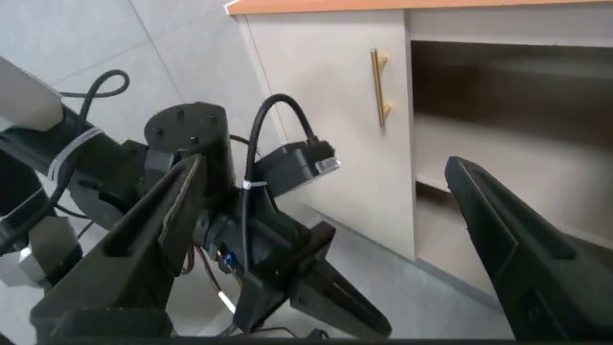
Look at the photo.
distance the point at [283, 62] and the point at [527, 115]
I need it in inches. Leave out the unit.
21.1
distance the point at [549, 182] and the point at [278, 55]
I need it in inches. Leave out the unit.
21.9
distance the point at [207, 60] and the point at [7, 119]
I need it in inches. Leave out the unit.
17.4
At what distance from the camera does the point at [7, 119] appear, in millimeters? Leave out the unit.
253
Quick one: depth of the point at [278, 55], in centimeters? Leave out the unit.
63.7
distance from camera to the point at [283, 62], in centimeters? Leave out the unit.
64.1
